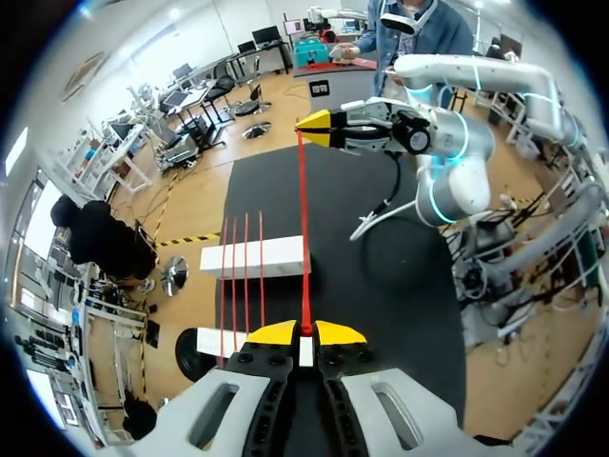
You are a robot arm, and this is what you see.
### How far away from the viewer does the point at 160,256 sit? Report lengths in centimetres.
162.8 cm or so.

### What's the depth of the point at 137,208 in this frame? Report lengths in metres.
Maybe 2.105 m.

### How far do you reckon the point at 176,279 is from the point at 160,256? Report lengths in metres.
Close to 0.426 m.

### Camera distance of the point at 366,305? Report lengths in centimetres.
Approximately 47.1 cm.

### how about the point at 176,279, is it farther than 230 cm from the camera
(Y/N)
N

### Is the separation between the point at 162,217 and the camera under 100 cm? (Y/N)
N

